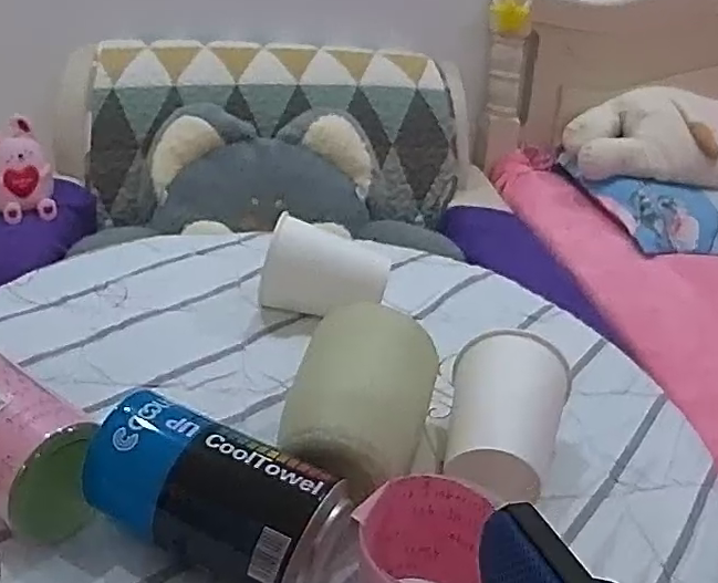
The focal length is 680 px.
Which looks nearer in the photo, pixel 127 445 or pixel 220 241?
pixel 127 445

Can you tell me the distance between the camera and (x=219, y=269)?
21.93 inches

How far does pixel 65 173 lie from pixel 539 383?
3.350 feet

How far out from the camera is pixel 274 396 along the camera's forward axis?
41.6 centimetres

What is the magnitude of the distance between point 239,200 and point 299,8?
472mm

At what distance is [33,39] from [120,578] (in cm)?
124.4

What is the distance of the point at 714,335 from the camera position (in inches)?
34.58

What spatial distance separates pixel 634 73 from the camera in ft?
4.478

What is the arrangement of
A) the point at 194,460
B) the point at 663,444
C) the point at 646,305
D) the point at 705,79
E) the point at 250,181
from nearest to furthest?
the point at 194,460
the point at 663,444
the point at 646,305
the point at 250,181
the point at 705,79

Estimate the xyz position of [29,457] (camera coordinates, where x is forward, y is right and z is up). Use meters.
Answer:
(0.256, -0.136, -0.070)

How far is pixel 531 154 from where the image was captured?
1401mm

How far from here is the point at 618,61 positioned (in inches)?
52.95

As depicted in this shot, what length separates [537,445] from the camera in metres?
0.329

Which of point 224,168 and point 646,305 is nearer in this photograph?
point 646,305

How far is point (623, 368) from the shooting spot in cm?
49.2

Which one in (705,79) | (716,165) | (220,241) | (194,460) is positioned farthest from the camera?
(705,79)

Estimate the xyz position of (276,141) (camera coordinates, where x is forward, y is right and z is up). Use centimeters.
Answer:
(107.5, -12.8, 24.2)

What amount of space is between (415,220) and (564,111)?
465 mm

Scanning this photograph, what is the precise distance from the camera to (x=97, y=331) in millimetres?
449

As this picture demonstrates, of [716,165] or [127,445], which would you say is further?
[716,165]

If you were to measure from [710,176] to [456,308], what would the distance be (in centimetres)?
95.6

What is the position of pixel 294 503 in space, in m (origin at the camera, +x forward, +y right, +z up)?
(0.261, -0.023, -0.084)

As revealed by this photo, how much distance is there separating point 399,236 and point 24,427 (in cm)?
84.4
